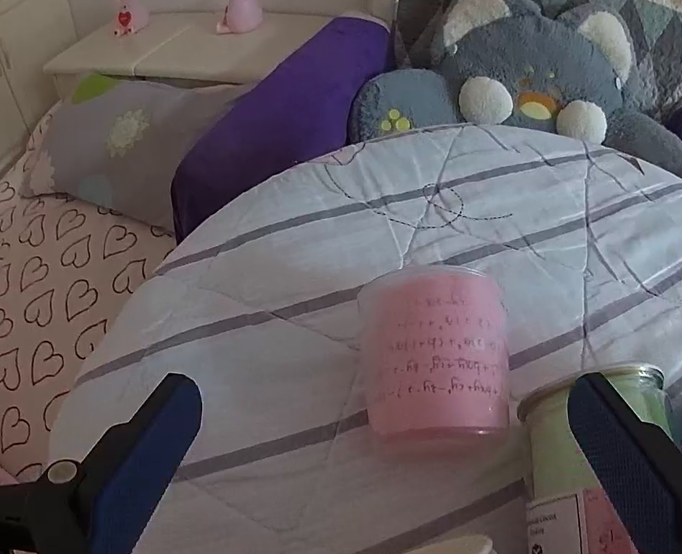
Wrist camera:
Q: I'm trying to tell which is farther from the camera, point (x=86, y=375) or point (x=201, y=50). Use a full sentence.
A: Of point (x=86, y=375) and point (x=201, y=50), the one farther from the camera is point (x=201, y=50).
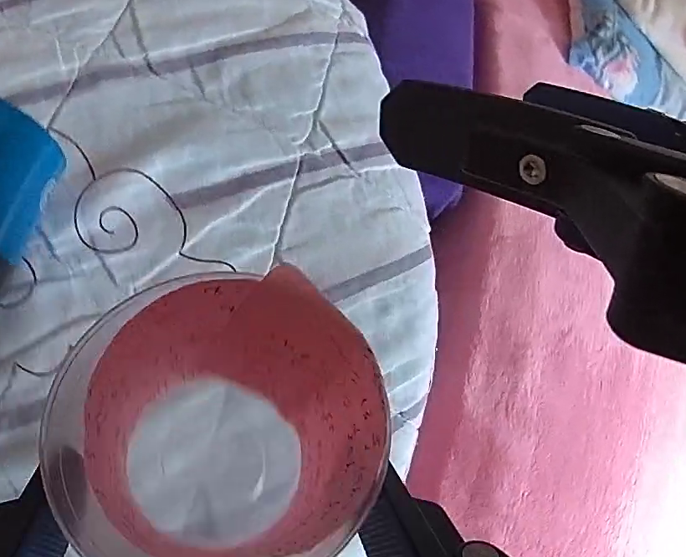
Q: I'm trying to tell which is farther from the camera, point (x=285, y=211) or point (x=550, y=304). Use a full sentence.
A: Of point (x=285, y=211) and point (x=550, y=304), the one farther from the camera is point (x=550, y=304).
